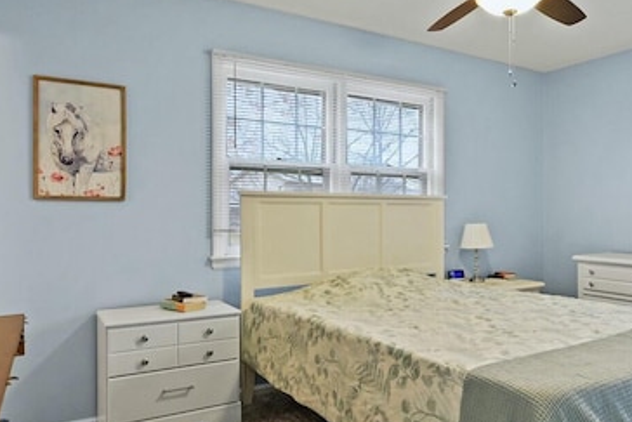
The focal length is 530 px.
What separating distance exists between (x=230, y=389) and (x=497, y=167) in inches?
120

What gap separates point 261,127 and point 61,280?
1.51 meters

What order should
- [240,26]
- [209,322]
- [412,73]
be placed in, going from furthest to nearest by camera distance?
[412,73] → [240,26] → [209,322]

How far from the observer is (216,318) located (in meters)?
2.97

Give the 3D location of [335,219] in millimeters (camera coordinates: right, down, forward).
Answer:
(148, 58, 3624)

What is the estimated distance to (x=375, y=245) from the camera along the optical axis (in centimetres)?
378

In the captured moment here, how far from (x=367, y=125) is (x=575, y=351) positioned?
2.55m

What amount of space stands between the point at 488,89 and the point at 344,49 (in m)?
1.53

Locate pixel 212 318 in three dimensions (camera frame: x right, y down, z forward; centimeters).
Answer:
(-55, 58, 296)

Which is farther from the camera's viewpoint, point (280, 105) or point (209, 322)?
point (280, 105)

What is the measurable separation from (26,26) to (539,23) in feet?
10.7

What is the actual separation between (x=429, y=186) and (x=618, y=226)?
1695mm

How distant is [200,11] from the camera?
11.2 ft

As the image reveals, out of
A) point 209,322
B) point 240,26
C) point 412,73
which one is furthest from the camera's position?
point 412,73

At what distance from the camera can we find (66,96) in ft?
10.00

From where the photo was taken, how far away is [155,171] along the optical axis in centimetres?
327

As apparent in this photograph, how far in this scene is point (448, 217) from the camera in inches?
173

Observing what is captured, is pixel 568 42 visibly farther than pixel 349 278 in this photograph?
Yes

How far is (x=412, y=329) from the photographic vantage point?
92.2 inches

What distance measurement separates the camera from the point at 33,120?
2.98 m

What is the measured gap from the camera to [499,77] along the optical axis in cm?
470

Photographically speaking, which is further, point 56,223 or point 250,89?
point 250,89

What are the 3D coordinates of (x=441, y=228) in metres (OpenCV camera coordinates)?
(0.99, 0.13, 4.06)
